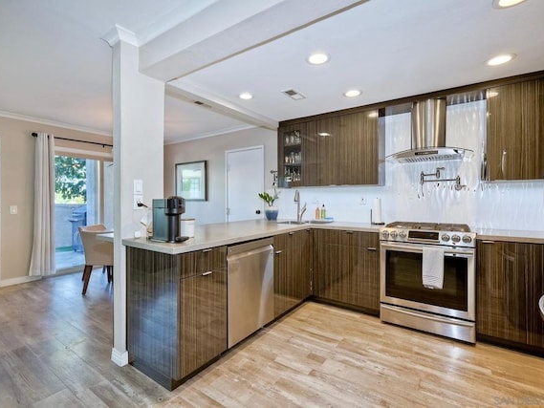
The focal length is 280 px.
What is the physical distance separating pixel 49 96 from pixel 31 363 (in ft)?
9.55

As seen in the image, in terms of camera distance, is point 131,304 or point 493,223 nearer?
point 131,304

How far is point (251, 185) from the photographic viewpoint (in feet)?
15.1

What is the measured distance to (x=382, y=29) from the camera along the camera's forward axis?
72.1 inches

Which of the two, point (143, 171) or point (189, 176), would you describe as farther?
point (189, 176)

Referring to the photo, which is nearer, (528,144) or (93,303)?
(528,144)

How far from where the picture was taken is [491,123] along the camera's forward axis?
2.66 metres

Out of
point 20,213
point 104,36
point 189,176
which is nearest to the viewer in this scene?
point 104,36

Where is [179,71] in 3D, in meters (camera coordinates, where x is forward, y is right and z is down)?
(2.14, -0.72, -1.02)

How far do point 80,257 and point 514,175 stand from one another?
22.2 ft

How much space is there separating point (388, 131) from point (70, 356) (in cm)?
386

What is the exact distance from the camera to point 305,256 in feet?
10.5

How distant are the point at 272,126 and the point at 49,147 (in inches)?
136

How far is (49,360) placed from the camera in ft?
6.99

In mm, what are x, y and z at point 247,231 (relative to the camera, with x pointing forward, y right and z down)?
(2545, -228, 252)

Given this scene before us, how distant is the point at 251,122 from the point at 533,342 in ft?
11.7

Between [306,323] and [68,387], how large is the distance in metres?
1.95

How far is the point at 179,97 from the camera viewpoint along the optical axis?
2.91 m

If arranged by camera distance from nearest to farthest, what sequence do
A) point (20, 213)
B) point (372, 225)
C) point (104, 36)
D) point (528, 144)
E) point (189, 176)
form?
point (104, 36) < point (528, 144) < point (372, 225) < point (20, 213) < point (189, 176)

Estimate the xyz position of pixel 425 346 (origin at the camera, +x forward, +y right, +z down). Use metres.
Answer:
(2.39, 1.31, 1.21)

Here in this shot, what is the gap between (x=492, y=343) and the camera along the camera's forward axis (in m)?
2.42

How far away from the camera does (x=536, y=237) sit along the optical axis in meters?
2.25

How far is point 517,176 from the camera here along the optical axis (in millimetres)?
2544
